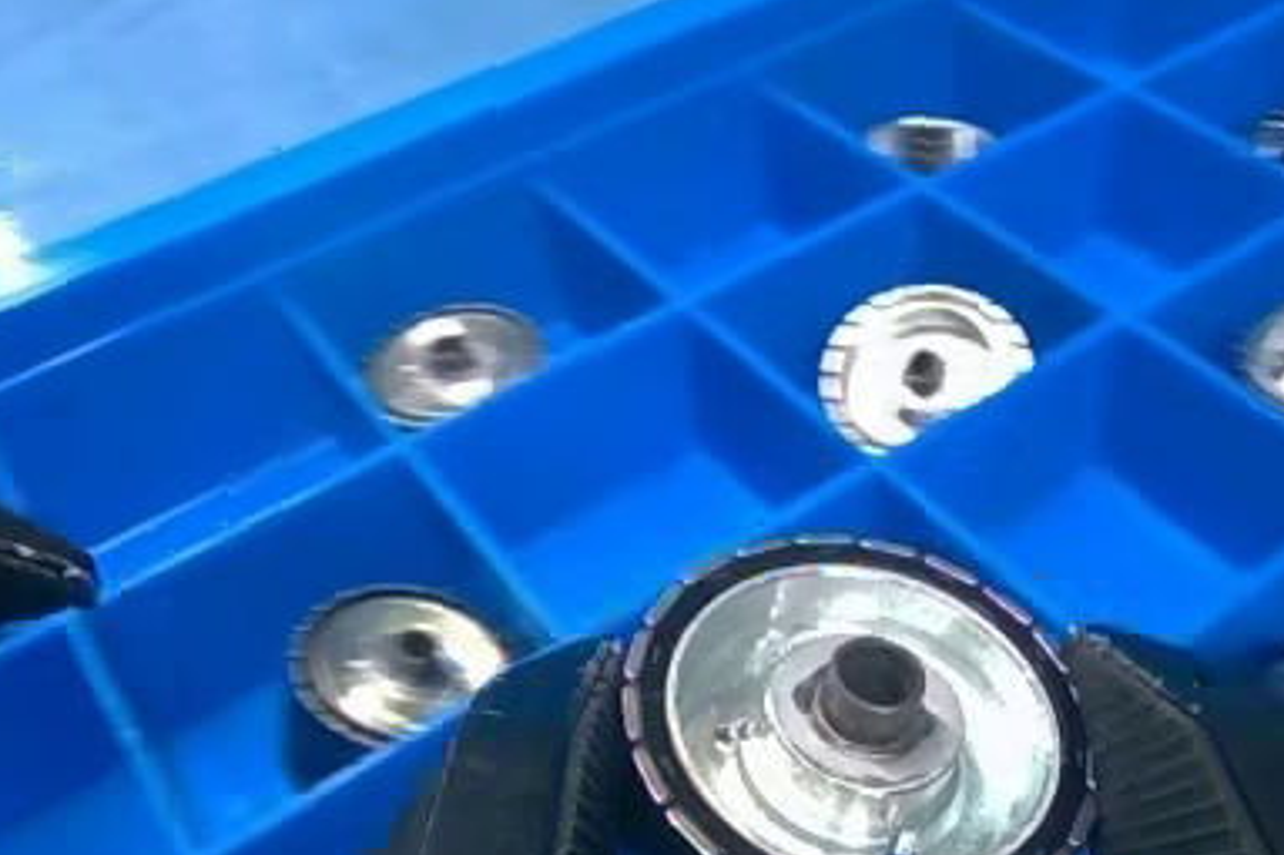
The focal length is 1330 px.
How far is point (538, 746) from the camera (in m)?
0.081
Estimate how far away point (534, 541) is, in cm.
24.3
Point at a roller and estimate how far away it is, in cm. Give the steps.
Pixel: (849, 789)
Edge pixels: (652, 794), (1094, 794)
Span in pixels = 1094 − 652 = 442 px
True span ≈ 3.1 cm
Depth = focal length × true span ÷ span in pixels = 1330 × 3.1 ÷ 442 = 9.3 cm
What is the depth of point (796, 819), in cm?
8.7
